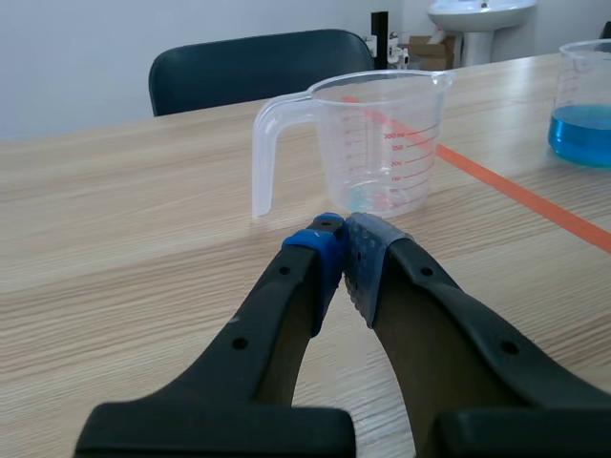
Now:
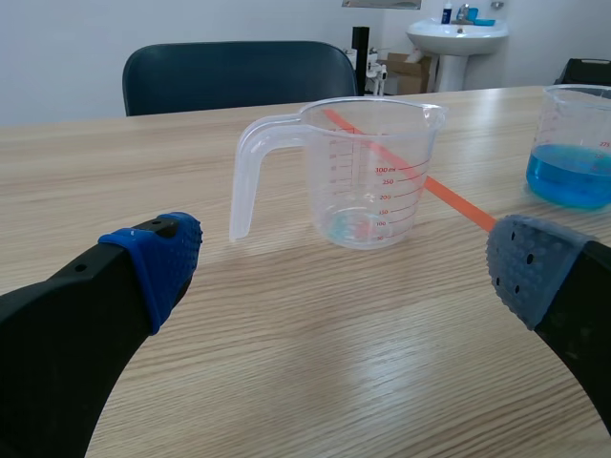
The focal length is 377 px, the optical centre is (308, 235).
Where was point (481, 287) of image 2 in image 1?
[499, 246]
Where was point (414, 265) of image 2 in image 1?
[431, 230]
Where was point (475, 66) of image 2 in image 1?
[503, 40]
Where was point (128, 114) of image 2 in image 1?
[155, 114]
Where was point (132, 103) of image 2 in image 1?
[158, 104]
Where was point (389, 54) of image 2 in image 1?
[411, 38]
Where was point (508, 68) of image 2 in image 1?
[538, 39]
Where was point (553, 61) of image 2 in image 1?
[588, 29]
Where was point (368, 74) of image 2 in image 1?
[390, 60]
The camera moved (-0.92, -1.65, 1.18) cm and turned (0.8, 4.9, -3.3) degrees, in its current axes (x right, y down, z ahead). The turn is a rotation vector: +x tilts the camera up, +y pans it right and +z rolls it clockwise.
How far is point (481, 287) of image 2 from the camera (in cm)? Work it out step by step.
In image 1: (499, 246)
Lens distortion: small
With the camera's turn undone = (499, 246) rotated by (-0.8, -4.9, 3.3) degrees = (459, 260)
Shift in y = 260 - 287 = -27 px
Pixels from centre = 260 - 235 = 25 px
Depth = (focal length * move down - pixels from centre * move ahead) / shift = (377 * (-1.65) - 25 * 1.18) / (-27) = (-622.05 - 29.5) / (-27) = -651.55 / (-27) = 24.1 cm
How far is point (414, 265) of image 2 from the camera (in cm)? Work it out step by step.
In image 1: (431, 230)
Lens distortion: small
With the camera's turn undone = (431, 230) rotated by (-0.8, -4.9, 3.3) degrees = (396, 241)
Shift in y = 241 - 265 = -24 px
Pixels from centre = 241 - 235 = 6 px
Depth = (focal length * move down - pixels from centre * move ahead) / shift = (377 * (-1.65) - 6 * 1.18) / (-24) = (-622.05 - 7.08) / (-24) = -629.13 / (-24) = 26.2 cm
